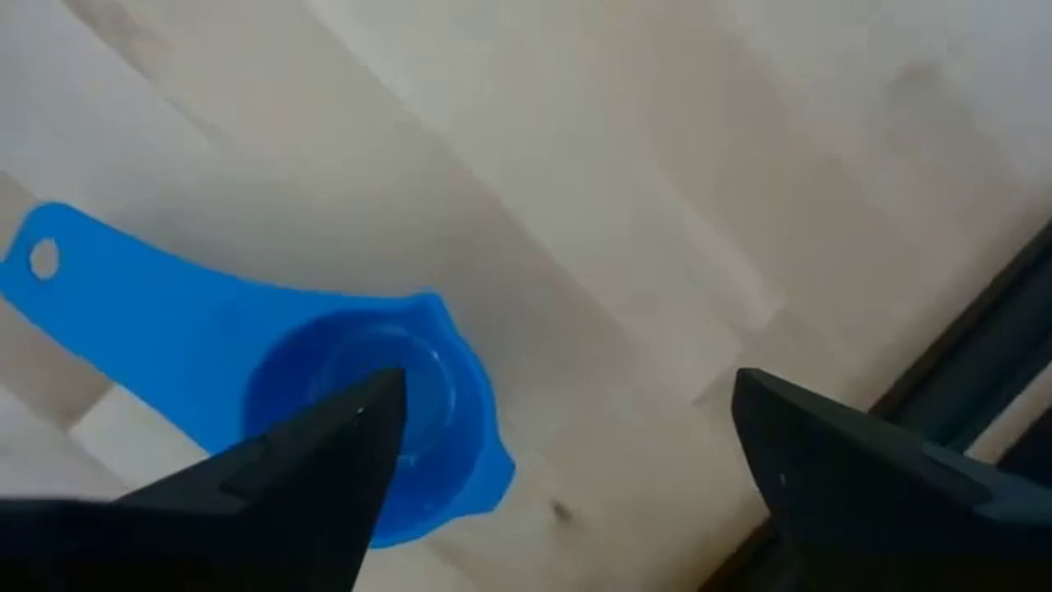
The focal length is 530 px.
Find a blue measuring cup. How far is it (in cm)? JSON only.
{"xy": [232, 347], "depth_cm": 12.9}
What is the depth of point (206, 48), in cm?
15.1
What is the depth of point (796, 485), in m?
0.082
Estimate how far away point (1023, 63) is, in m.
0.185
